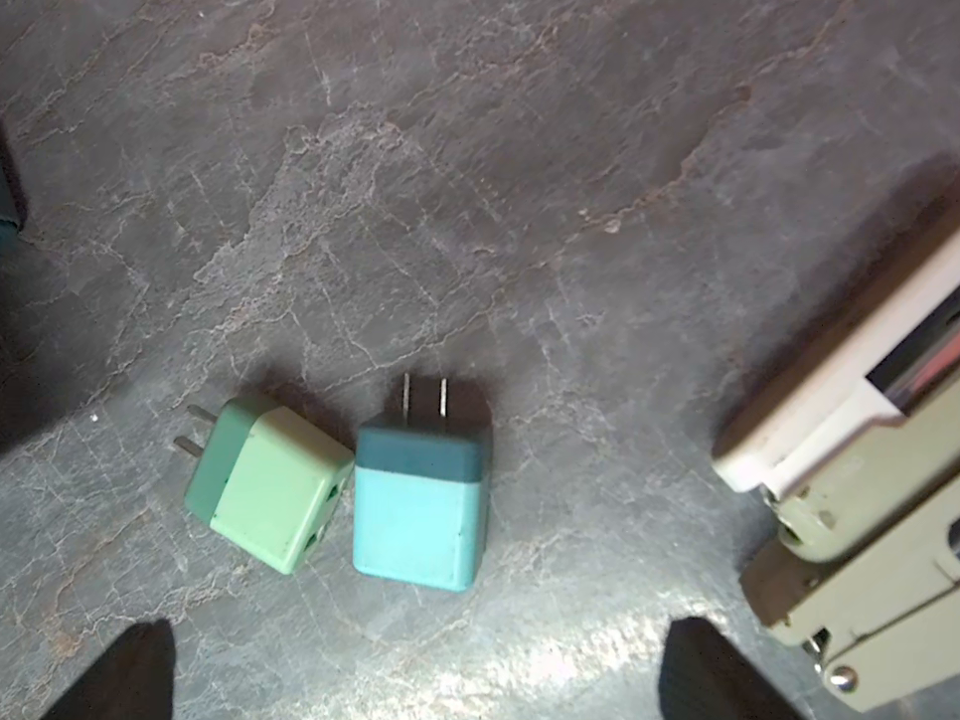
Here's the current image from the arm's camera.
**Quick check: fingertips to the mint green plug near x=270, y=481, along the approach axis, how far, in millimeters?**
Close to 109 millimeters.

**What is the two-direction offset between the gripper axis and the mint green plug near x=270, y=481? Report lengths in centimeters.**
Go 4.7 centimeters left and 6.6 centimeters down.

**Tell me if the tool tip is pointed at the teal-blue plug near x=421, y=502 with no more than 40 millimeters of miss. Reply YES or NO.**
NO

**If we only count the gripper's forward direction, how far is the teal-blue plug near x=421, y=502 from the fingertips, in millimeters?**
95 millimeters in the pointing direction.

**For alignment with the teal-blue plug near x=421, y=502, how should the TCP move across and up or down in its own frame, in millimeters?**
Move the gripper 3 millimeters right and 61 millimeters down.

